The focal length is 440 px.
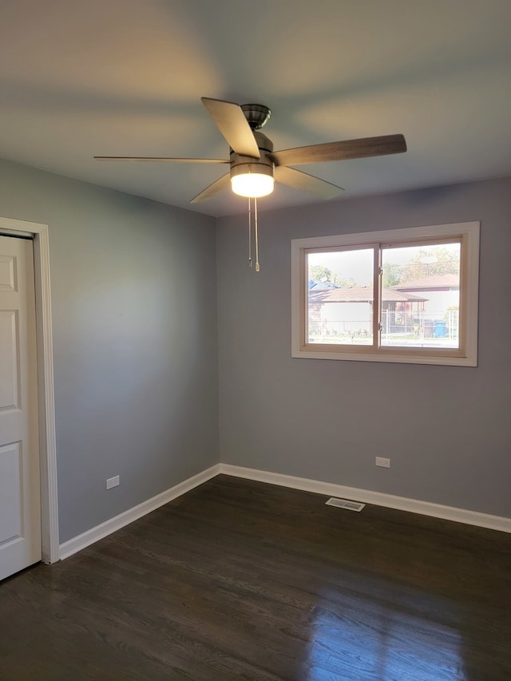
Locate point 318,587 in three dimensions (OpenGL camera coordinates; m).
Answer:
(0.38, -1.47, -2.59)

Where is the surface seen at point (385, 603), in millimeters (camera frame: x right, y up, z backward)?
(728, -1474, -2449)

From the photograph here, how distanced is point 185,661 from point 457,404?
251cm

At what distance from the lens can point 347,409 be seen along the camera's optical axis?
380cm

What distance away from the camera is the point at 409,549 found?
300 cm

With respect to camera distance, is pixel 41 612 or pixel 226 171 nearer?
pixel 41 612

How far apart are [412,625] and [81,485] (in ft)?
7.32

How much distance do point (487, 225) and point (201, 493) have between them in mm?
3230

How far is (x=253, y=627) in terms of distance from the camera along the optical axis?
2.25 meters

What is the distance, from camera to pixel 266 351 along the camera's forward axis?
4.17m

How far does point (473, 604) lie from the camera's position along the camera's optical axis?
241 centimetres

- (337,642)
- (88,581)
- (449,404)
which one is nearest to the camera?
(337,642)

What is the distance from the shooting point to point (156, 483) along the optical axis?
372 centimetres

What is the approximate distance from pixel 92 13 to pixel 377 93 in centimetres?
115

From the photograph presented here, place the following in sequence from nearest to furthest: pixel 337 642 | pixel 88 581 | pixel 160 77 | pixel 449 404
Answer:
1. pixel 160 77
2. pixel 337 642
3. pixel 88 581
4. pixel 449 404

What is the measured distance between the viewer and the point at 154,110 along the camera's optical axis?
6.49 ft

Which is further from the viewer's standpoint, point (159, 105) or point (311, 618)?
point (311, 618)

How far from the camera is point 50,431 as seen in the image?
111 inches

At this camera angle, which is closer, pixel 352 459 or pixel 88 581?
pixel 88 581

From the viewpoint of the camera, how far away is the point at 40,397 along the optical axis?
2.81 m

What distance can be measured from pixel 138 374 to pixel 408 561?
7.76 feet

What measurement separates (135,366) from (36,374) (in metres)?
0.81

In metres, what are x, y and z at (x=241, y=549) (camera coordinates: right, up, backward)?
(-0.10, -1.45, -3.03)
